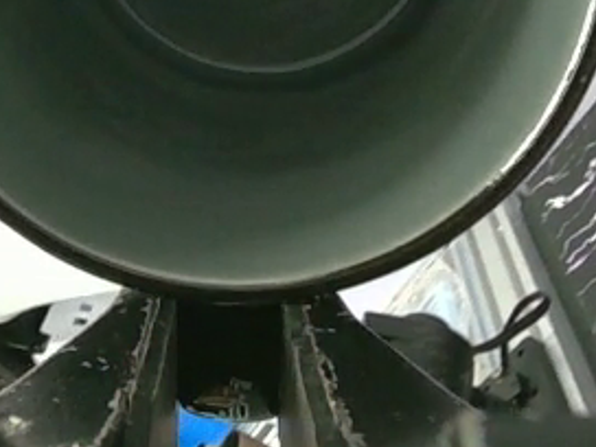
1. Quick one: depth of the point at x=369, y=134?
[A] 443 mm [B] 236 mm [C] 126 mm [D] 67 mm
[C]
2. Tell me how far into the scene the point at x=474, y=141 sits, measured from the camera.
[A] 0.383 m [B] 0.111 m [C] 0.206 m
[B]
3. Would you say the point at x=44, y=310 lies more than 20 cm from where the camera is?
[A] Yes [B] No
[A]
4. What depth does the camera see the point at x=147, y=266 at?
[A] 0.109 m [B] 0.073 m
[A]
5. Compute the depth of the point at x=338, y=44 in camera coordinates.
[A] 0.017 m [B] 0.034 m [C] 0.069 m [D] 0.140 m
[D]
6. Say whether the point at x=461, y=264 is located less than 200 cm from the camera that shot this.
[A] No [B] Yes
[B]
